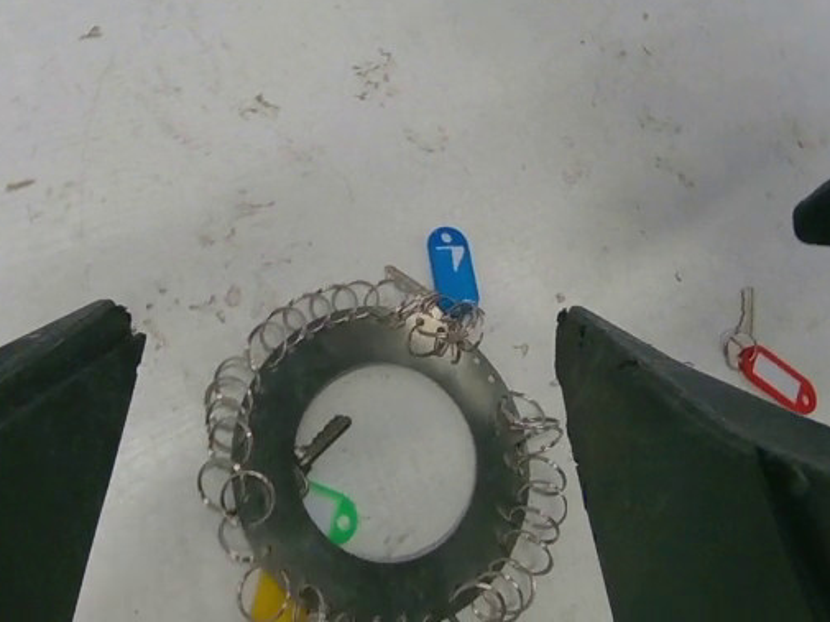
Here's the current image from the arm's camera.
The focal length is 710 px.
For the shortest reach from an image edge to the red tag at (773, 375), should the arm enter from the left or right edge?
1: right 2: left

1

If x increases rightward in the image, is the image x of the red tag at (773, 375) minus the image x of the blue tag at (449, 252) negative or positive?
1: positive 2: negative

1

